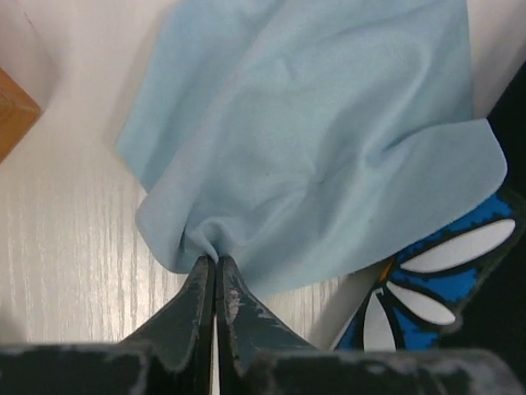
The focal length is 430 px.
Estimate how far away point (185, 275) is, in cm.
14.9
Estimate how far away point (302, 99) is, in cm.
13.4
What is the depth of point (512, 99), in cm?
12.2
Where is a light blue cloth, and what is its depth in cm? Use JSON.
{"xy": [314, 113], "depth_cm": 13.4}
